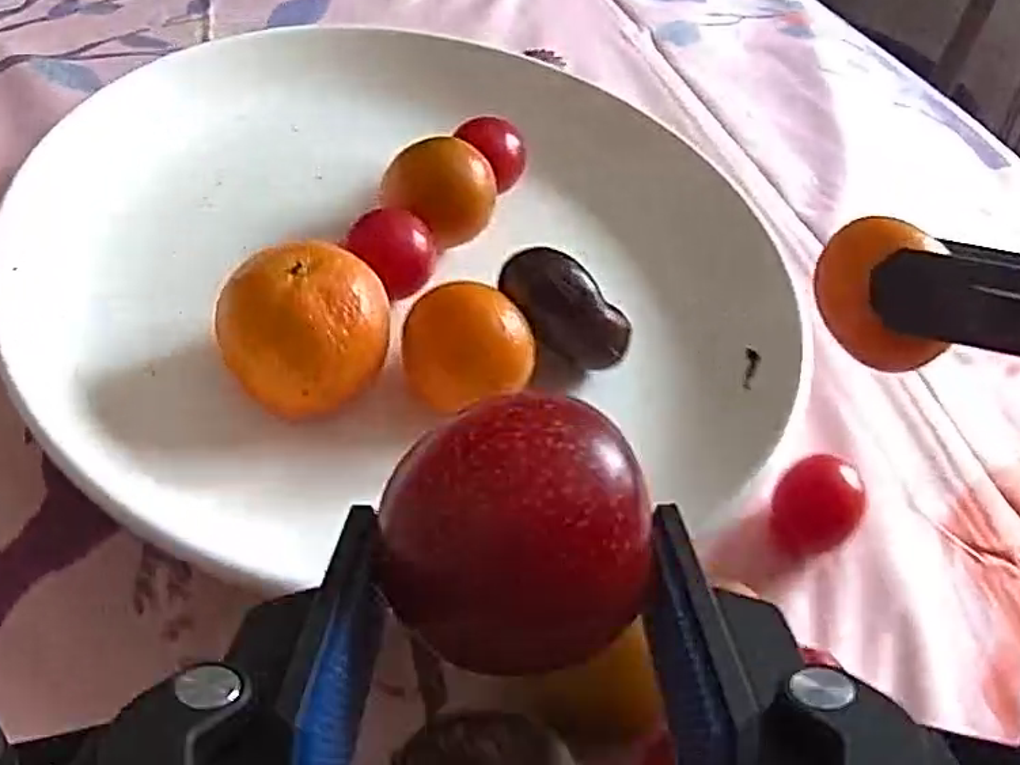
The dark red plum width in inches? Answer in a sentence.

That'd be about 1.4 inches.

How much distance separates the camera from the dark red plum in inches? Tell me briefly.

Roughly 3.9 inches from the viewpoint.

